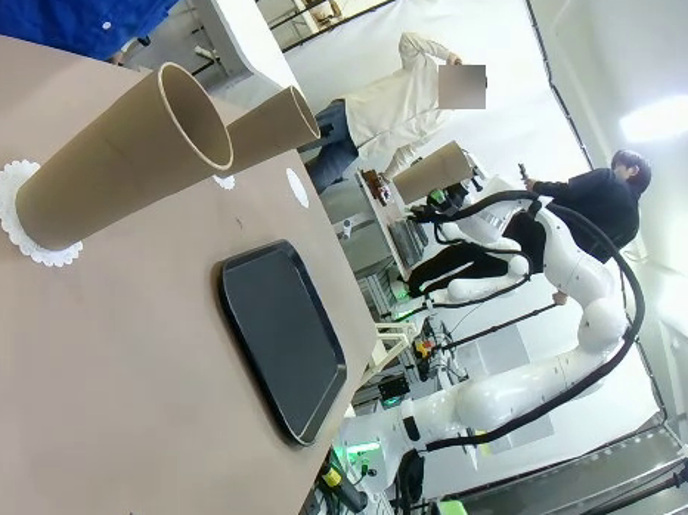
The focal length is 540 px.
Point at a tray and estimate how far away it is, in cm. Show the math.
Location: (279, 335)
Edges: (247, 253), (326, 419)
Size in the image = √((326 - 247)² + (419 - 253)²) = 184 px
Physical size ≈ 26.4 cm
Distance = focal length · physical size / size in the image = 540 · 26.4 / 184 = 77.5 cm
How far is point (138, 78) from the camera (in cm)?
63.3
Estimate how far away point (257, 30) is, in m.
1.523
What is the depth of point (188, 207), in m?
0.641
